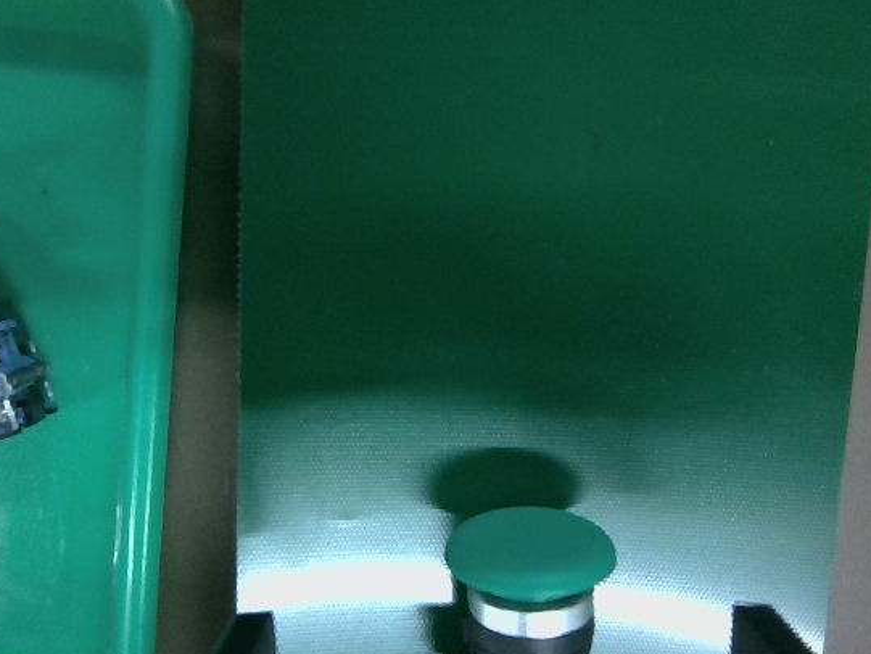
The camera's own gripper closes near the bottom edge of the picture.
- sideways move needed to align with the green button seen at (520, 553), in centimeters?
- Right by 0.6 cm
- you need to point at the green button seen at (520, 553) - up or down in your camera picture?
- Up
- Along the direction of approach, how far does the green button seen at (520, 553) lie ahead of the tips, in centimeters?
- 0.9 cm
